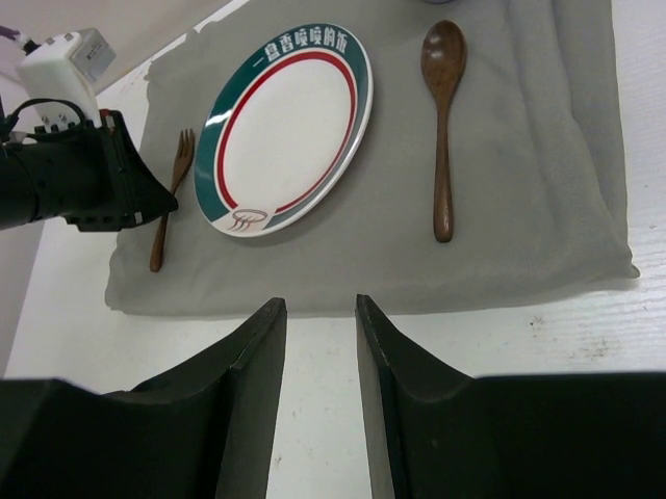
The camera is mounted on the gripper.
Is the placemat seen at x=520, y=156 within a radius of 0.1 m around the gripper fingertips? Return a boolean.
false
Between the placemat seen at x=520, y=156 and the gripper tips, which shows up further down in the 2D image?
the gripper tips
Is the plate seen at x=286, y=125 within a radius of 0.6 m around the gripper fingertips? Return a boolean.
true
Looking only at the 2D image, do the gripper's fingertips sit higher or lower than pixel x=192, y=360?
higher
